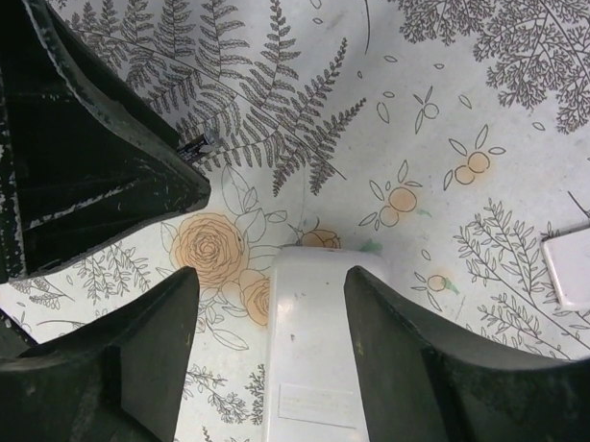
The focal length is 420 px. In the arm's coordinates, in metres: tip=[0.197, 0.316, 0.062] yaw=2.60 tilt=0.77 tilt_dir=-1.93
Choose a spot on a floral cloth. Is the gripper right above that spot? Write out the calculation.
Floral cloth: at (434, 123)
Spot straight below the gripper: (288, 252)
Gap right in the image ≈ 0.065 m
Gap up in the image ≈ 0.058 m
Image right, in the arm's axes = (cos(yaw), sin(yaw)) = (cos(2.60), sin(2.60)) = (-0.857, 0.516)
Image up, in the arm's axes = (-sin(yaw), cos(yaw)) = (-0.516, -0.857)
Move = gap right × image right + gap up × image up = 0.065 × (-0.857, 0.516) + 0.058 × (-0.516, -0.857) = (-0.086, -0.016) m
New position = tip + move = (0.197, 0.316) + (-0.086, -0.016) = (0.111, 0.300) m
Length of the move = √((-0.086)² + (-0.016)²) = 0.087 m
Lined up (within 0.02 m)? 0.087 ≥ 0.02, so no
